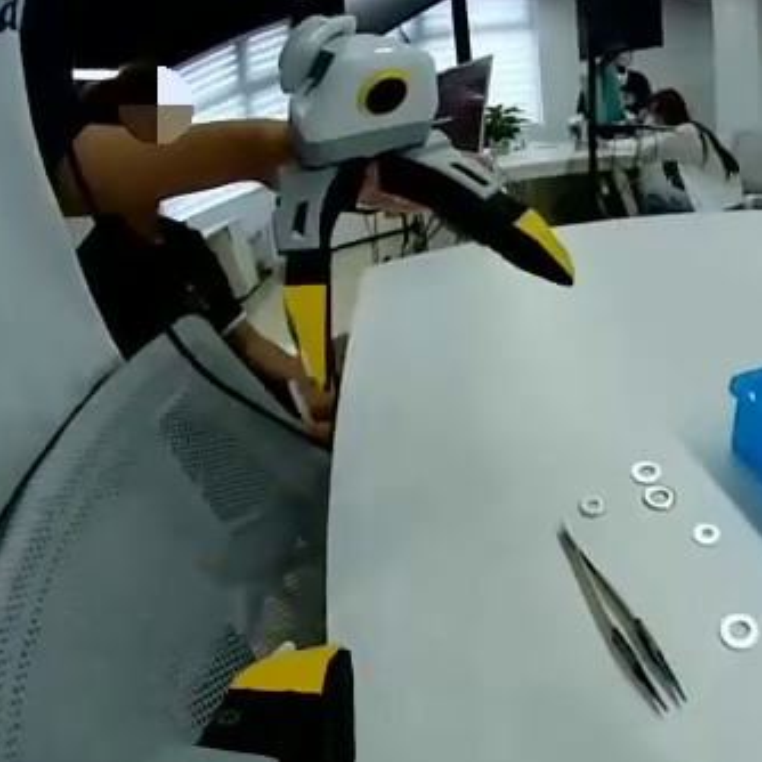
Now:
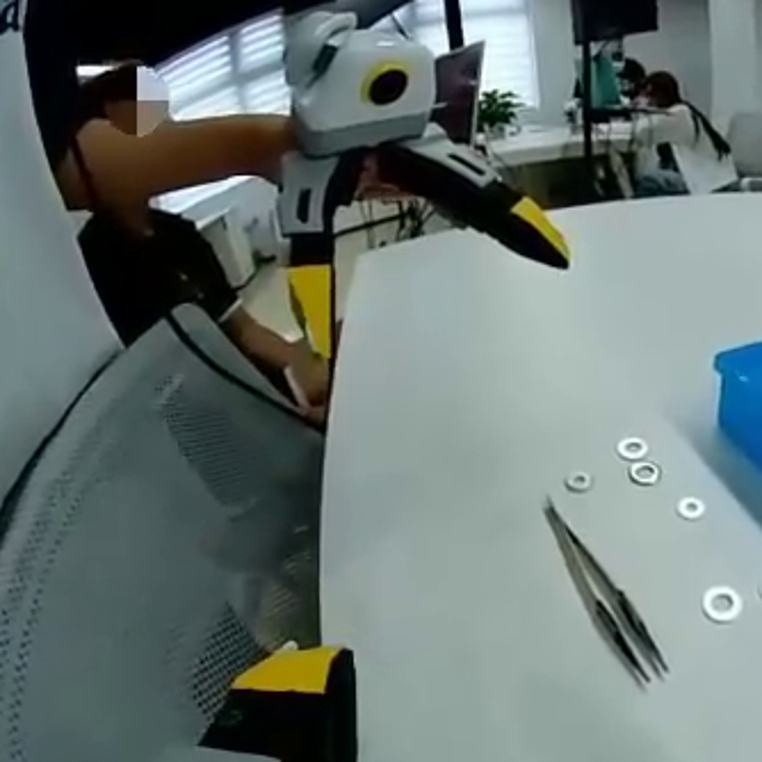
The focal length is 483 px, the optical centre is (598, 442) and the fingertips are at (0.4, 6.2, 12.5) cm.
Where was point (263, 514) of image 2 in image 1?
[264, 528]
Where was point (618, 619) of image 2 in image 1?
[635, 647]
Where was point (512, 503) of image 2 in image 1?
[523, 526]
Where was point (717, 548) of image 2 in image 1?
[733, 574]
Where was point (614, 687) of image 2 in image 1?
[629, 713]
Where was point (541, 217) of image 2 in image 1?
[546, 232]
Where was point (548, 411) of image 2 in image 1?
[559, 433]
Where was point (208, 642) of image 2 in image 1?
[209, 661]
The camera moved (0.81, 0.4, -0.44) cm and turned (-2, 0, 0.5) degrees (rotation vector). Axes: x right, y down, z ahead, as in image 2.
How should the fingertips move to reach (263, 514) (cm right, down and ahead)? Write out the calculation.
In image 1: (264, 528)
Lens distortion: too large to triangulate
Estimated depth ≈ 26.0 cm
Right of the camera ≈ -22.0 cm
Down from the camera ≈ 4.8 cm
From the fingertips = (right, down, depth) - fingertips = (-22.0, 4.8, 26.0) - (0.4, 6.2, 12.5) = (-22.4, -1.4, 13.5) cm
Between the fingers? no
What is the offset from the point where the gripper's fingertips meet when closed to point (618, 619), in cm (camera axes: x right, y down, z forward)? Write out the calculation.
In image 1: (635, 647)
Lens distortion: small
With the camera's turn undone = (635, 647) rotated by (2, 0, -0.5) degrees = (636, 627)
Shift in x = 636 - 618 = 18 px
Pixels from centre = 636 - 598 = 38 px
Depth = (focal length · move right - pixels from centre · move ahead) / shift = (483 · 0.81 - 38 · (-0.44)) / 18 = (391.23 - (-16.72)) / 18 = 407.95 / 18 = 22.7 cm
Right of the camera ≈ 1.0 cm
Down from the camera ≈ 8.7 cm
From the fingertips = (right, down, depth) - fingertips = (1.0, 8.7, 22.7) - (0.4, 6.2, 12.5) = (0.6, 2.5, 10.2) cm
Between the fingers? no
